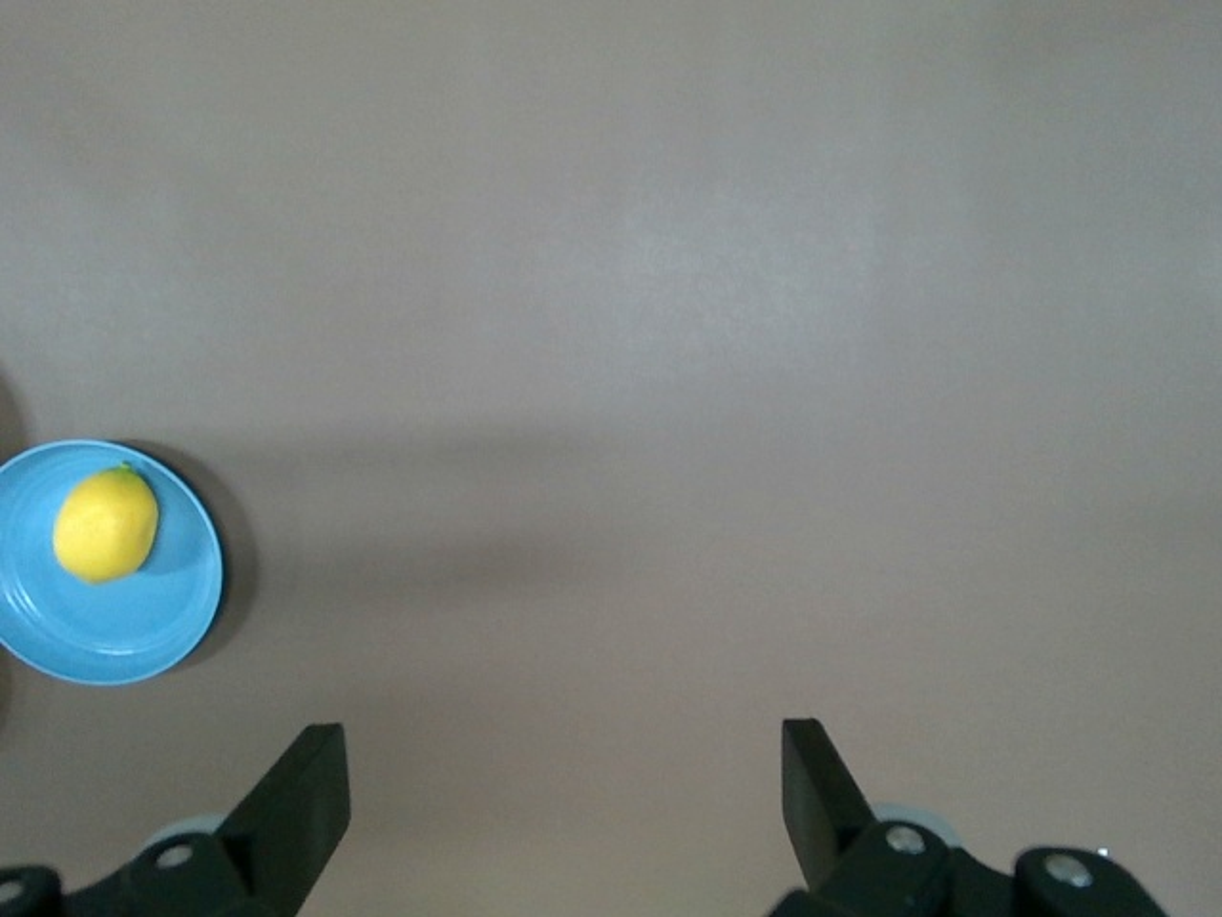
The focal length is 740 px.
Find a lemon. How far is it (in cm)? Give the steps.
Position in the image: (105, 522)
Edges: (82, 480), (129, 574)
Apparent size = sqrt((129 - 82)^2 + (574 - 480)^2) = 105 px
Actual size: about 7.8 cm
Distance from the camera = focal length * actual size / apparent size = 740 * 7.8 / 105 = 55.0 cm
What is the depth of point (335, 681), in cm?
62.1
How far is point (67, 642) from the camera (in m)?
0.596
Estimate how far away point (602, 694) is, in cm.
62.8
